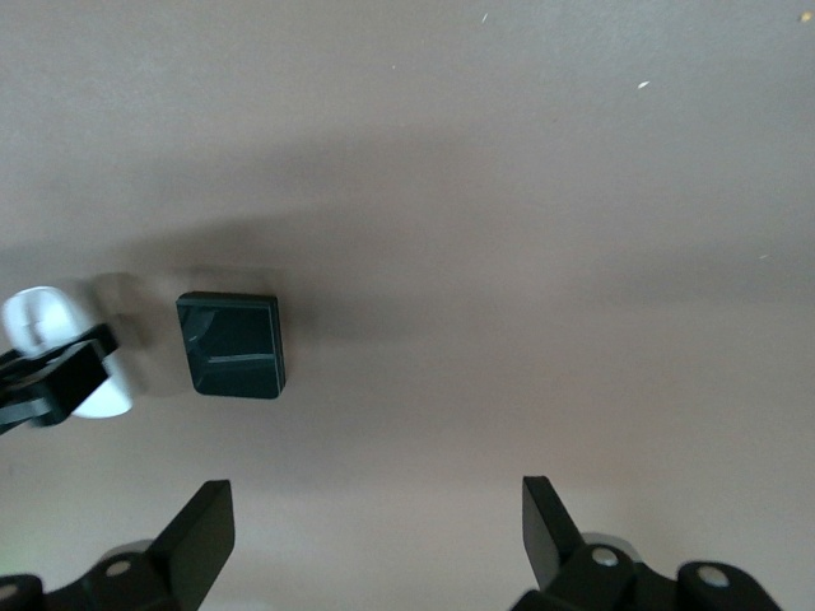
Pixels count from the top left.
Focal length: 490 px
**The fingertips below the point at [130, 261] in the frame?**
yes

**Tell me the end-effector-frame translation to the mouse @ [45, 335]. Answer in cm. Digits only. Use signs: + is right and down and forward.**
[-25.2, -1.7, +19.5]

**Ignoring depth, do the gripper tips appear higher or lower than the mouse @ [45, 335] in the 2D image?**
lower

